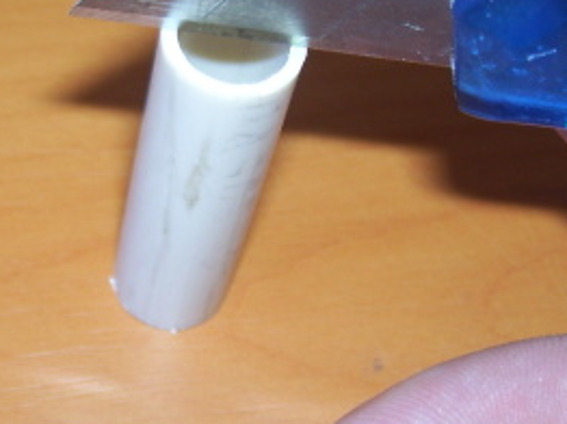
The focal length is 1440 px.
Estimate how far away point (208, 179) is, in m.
0.13
